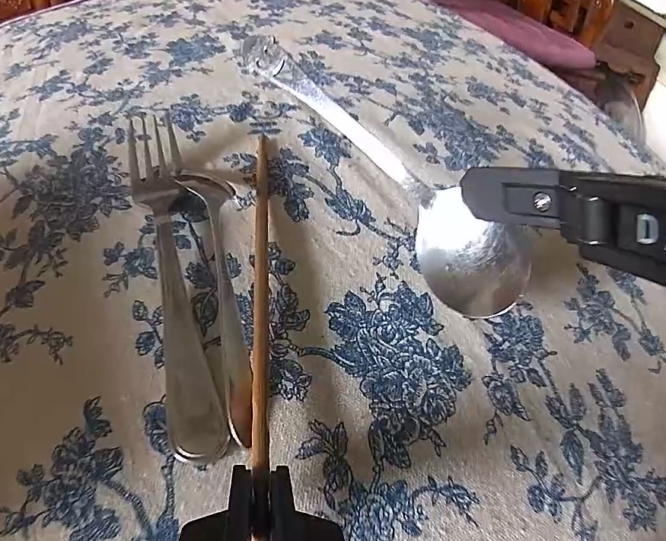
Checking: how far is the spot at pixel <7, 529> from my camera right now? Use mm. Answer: 101 mm
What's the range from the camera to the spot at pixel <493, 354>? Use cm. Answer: 17.4 cm
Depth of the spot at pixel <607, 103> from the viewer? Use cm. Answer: 138.8 cm
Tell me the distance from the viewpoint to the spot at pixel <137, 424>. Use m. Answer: 0.134 m
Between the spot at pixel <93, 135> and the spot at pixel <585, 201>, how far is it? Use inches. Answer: 10.0 in
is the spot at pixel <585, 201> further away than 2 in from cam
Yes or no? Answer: yes
